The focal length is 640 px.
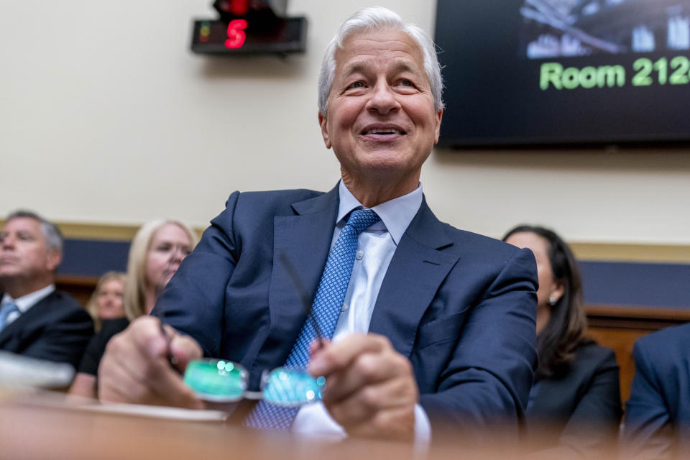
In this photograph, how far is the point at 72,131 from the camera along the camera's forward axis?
323cm

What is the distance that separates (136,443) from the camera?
369mm

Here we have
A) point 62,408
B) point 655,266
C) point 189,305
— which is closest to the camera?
point 62,408

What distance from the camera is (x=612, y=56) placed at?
2.54 meters

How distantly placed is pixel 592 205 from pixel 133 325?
90.4 inches

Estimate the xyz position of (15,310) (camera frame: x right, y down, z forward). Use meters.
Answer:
(-1.37, 0.34, 2.67)

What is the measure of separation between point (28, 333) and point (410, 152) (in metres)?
1.80

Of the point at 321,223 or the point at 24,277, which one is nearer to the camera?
the point at 321,223

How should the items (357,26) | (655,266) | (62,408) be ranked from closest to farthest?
(62,408)
(357,26)
(655,266)

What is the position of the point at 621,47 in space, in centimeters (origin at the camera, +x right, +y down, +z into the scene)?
(108, -72, 253)

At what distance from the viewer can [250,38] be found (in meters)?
2.98

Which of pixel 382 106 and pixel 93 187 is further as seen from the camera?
pixel 93 187

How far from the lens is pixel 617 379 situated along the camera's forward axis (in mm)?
2029

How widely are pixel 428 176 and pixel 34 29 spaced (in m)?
2.19

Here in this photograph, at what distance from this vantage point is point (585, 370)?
201cm

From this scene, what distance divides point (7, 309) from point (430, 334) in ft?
7.37

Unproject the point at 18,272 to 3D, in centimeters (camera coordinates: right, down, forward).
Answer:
(-138, 18, 271)

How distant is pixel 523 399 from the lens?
996 mm

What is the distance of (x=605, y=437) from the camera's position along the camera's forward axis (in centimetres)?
161

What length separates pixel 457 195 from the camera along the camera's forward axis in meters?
2.76

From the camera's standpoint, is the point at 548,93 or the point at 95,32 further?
the point at 95,32

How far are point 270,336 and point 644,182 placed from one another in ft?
6.59

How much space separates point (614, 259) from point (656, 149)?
46cm
